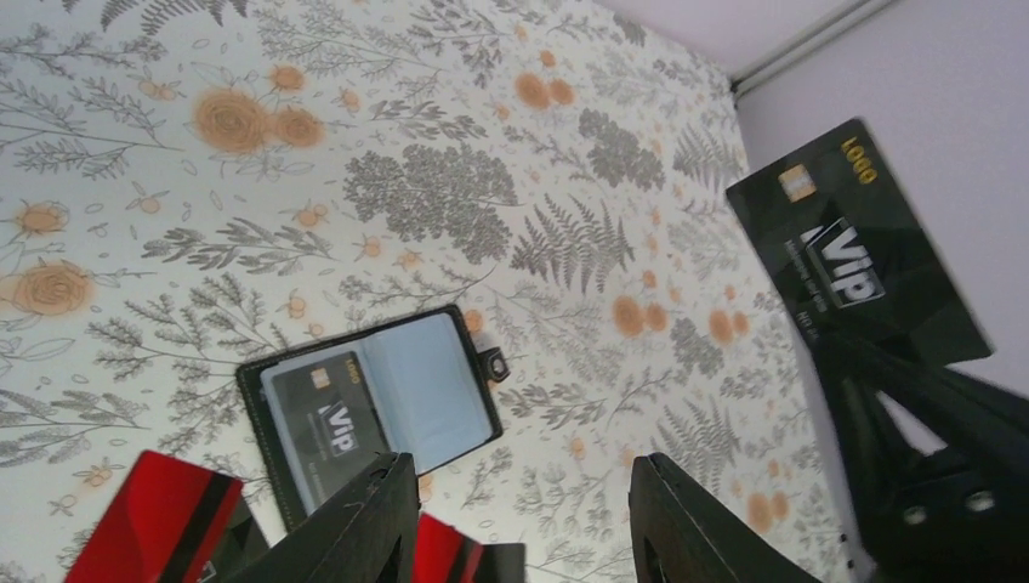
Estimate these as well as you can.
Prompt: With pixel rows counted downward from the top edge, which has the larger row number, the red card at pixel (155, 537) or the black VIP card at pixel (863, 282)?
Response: the red card

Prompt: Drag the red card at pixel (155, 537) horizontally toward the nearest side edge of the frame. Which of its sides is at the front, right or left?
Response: left

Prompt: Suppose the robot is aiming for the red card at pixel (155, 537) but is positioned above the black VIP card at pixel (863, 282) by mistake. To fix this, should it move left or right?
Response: left

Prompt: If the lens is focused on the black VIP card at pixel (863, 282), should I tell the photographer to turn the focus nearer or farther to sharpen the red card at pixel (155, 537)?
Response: farther

